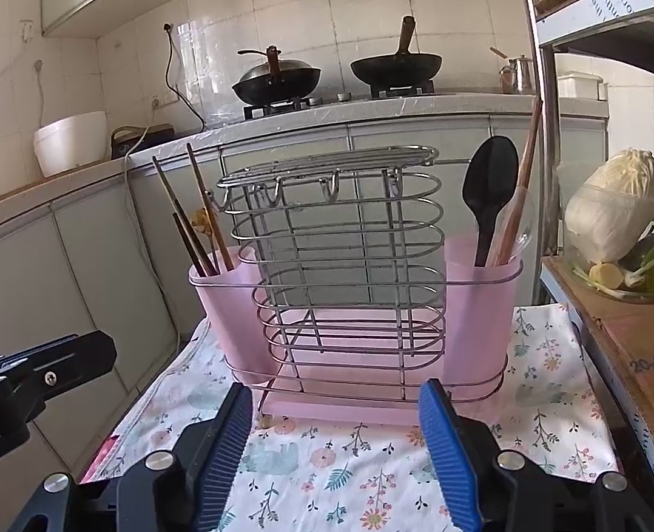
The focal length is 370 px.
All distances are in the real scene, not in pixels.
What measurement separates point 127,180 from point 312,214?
0.675 metres

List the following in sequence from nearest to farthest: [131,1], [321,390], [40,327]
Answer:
[321,390] < [40,327] < [131,1]

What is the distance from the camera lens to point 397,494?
0.839 ft

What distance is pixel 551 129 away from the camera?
0.480m

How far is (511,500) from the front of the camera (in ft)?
0.200

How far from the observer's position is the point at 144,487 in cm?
6.4

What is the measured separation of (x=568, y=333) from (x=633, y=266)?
15.1cm

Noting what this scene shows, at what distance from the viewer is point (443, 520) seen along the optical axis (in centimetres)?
22.5

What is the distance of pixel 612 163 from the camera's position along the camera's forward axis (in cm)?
41.0

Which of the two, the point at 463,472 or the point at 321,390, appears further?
the point at 321,390

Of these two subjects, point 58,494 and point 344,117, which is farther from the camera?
point 344,117

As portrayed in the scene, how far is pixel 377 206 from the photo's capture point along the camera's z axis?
1.061 m

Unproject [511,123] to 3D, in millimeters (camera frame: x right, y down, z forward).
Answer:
(503, -400, 891)

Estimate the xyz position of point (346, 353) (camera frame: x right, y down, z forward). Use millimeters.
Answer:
(19, 89, 376)

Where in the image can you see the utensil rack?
(352, 268)

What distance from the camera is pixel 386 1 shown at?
1.274m

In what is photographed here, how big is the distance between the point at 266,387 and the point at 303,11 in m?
1.580

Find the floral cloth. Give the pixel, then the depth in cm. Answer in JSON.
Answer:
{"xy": [334, 499], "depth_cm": 26.2}

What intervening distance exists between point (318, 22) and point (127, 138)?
0.929 m
